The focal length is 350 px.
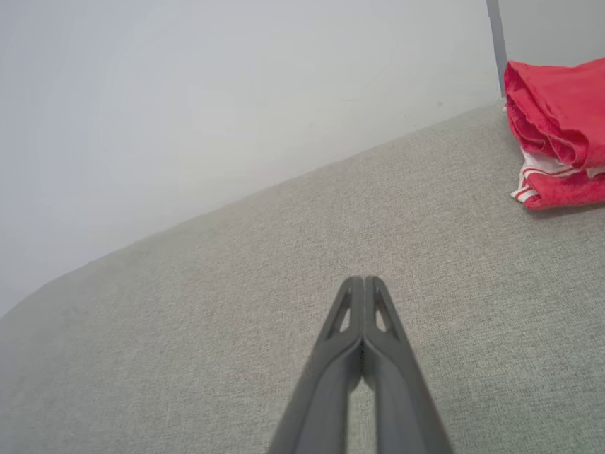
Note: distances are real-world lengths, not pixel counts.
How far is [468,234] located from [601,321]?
3.72 inches

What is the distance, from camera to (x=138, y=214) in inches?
29.09

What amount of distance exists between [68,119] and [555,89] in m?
0.70

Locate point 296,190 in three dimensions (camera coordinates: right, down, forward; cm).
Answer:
(-0.6, -4.2, 41.1)

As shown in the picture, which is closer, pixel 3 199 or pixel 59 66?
pixel 59 66

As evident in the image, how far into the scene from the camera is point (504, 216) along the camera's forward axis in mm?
223

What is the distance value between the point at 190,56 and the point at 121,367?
459mm

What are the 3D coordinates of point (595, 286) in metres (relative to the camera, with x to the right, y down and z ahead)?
(0.154, 0.032, 0.161)

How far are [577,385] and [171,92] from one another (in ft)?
2.10

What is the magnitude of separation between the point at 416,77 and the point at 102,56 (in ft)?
1.60

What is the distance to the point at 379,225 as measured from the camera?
0.921 ft

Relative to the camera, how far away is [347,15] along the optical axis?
51.6cm

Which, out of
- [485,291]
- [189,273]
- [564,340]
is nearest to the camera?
[564,340]

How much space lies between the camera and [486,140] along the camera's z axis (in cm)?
30.4

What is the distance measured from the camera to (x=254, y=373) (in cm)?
23.6

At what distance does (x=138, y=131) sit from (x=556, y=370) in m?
0.67

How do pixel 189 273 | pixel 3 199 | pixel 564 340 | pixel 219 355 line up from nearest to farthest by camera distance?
1. pixel 564 340
2. pixel 219 355
3. pixel 189 273
4. pixel 3 199

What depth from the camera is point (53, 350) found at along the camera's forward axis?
412 mm

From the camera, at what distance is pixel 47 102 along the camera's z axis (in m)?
0.62

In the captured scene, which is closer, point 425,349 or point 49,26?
point 425,349

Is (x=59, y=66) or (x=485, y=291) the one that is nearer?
(x=485, y=291)

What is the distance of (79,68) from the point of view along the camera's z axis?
1.906 ft

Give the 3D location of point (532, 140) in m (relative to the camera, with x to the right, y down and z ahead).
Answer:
(0.173, -0.066, 0.239)
